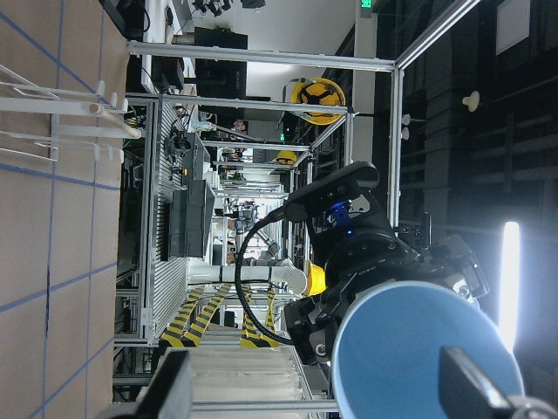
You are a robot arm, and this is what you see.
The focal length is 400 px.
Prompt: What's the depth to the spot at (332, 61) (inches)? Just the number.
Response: 52.8

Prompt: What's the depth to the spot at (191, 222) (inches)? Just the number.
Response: 81.1

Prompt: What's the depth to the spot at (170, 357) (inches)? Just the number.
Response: 5.5

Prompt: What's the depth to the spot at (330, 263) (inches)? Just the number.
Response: 12.8

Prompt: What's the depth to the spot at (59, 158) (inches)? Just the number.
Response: 34.3

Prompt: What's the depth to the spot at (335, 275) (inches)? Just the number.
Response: 12.7

